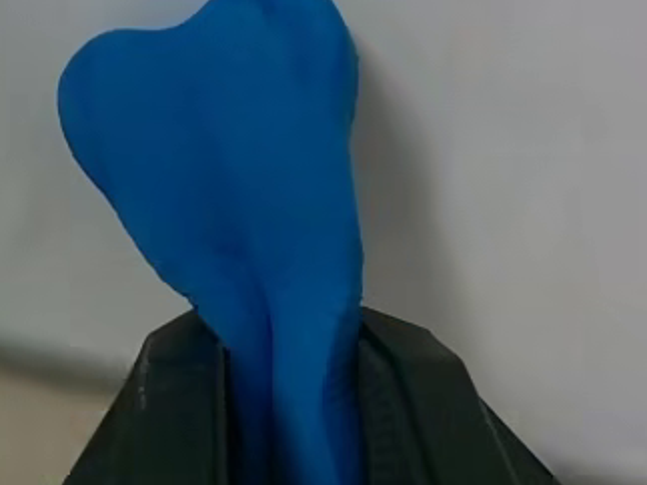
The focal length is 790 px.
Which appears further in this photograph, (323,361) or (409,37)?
(409,37)

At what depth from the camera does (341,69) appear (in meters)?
0.098

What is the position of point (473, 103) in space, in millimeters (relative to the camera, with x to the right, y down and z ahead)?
(21, -20, 118)

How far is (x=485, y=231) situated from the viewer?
0.416ft

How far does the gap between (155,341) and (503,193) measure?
0.063 meters

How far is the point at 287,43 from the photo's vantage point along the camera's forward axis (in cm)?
9.5

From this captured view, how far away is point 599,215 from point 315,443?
0.065m

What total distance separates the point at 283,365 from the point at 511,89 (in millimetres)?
58

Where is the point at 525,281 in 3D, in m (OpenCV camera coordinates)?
(0.031, 0.006, 0.130)

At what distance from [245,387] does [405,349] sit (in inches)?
0.65

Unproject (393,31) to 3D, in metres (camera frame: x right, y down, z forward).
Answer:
(0.010, -0.030, 0.115)

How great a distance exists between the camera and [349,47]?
10.3 centimetres

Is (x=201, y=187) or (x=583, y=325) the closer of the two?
(x=201, y=187)

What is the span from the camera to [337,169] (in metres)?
0.092

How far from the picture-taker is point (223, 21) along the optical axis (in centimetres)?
9.6

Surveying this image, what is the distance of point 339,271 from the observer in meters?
0.087

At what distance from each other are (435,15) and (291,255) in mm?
46

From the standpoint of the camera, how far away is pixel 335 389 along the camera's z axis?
0.082m

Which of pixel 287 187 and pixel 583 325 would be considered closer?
pixel 287 187

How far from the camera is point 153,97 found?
0.313ft

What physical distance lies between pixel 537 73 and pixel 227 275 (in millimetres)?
56
